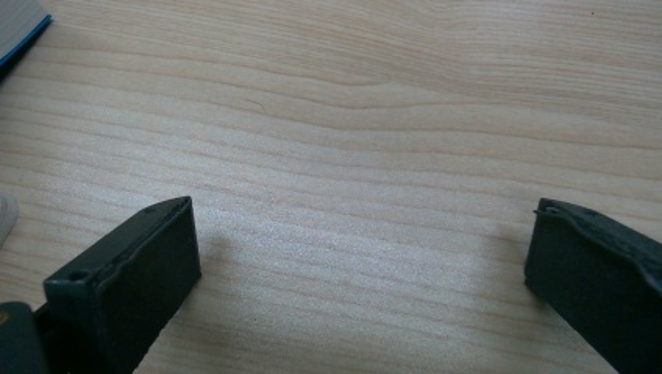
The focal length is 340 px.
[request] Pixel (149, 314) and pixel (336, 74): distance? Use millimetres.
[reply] My estimate is 95 millimetres.
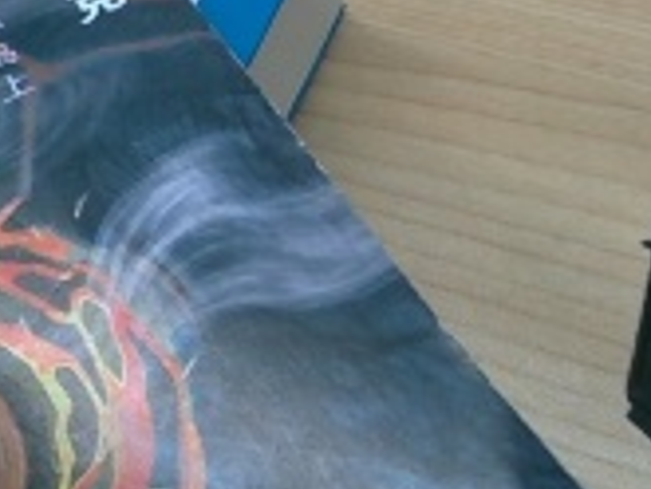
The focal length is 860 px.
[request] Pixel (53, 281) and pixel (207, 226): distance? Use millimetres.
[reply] My estimate is 19 millimetres.
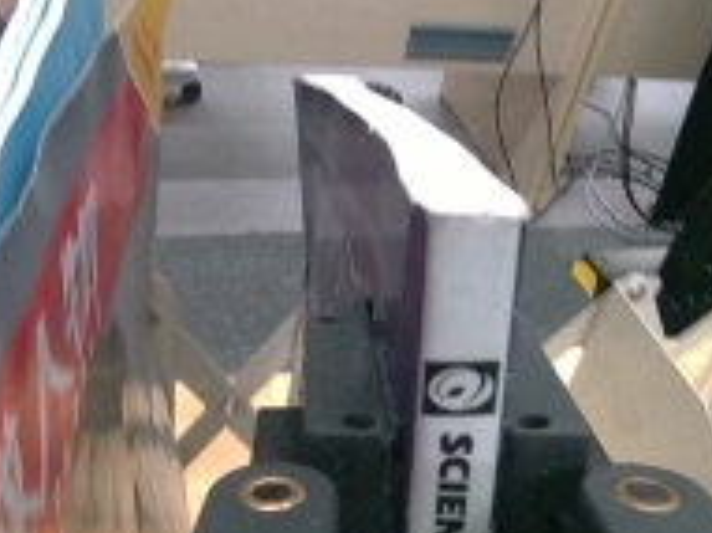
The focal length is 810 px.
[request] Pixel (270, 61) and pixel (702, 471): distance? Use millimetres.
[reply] My estimate is 1325 millimetres.
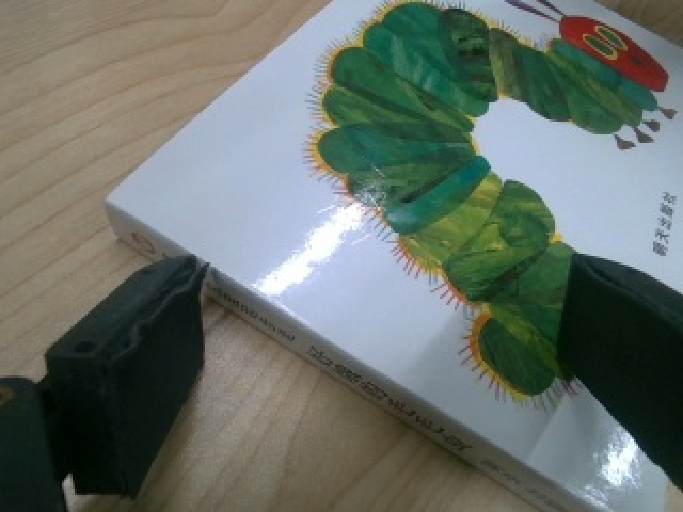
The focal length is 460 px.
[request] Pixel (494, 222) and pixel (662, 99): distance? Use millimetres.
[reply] My estimate is 111 millimetres.
